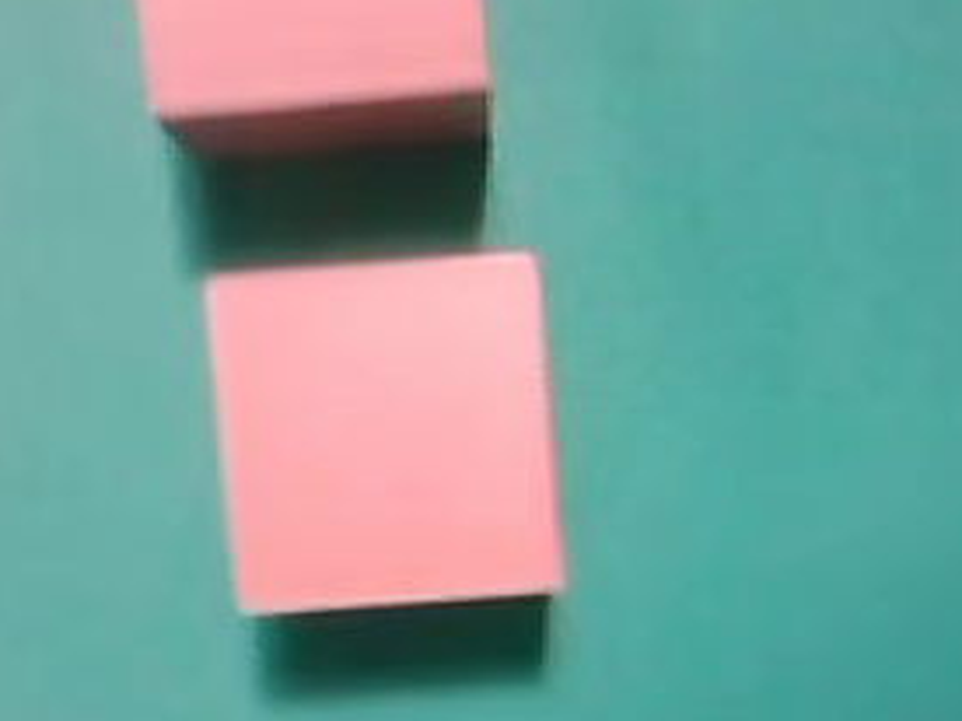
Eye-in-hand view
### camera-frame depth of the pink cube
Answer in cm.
15.1 cm

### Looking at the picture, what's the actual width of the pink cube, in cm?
2.9 cm

